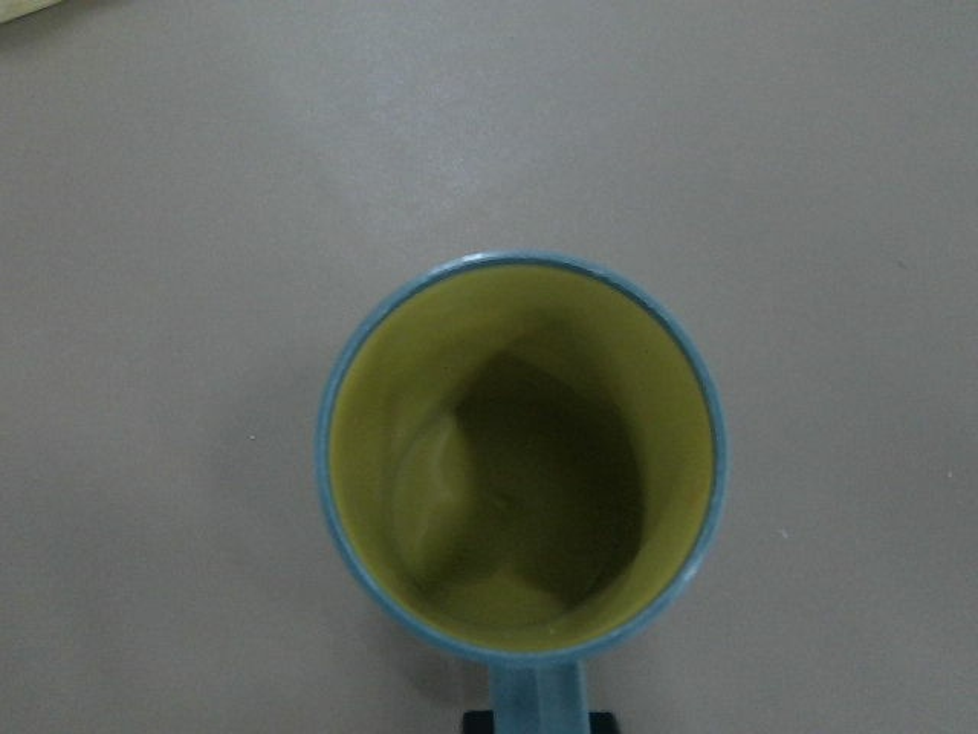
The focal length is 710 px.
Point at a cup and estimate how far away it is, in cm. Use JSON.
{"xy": [521, 457], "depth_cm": 23.1}
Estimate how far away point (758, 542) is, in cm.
22.8
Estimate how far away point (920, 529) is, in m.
0.231
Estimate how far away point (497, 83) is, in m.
0.288
